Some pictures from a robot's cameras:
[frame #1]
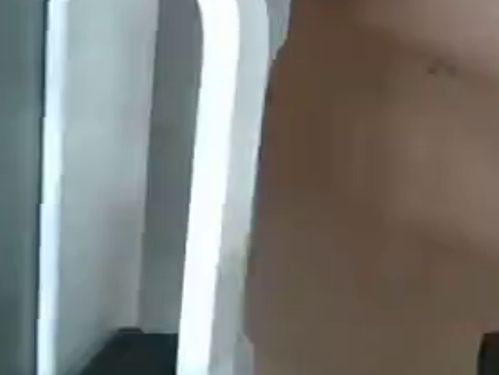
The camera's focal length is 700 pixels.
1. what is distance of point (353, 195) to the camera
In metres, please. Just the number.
0.401
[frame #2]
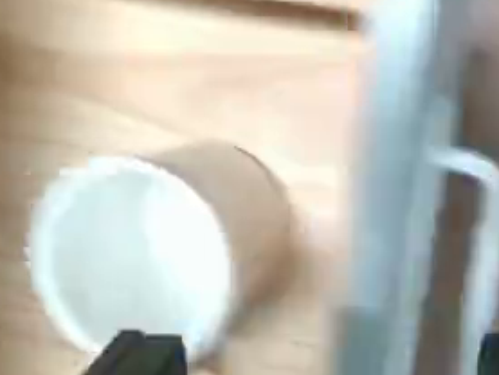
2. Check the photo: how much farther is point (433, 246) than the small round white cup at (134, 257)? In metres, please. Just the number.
0.137
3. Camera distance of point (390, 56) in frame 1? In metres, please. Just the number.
0.368
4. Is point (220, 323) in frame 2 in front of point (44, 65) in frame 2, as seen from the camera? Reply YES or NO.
YES
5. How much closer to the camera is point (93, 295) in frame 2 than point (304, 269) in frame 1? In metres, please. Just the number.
0.065
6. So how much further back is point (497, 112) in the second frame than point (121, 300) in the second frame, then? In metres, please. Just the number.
0.111
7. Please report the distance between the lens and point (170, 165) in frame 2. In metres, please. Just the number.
0.324
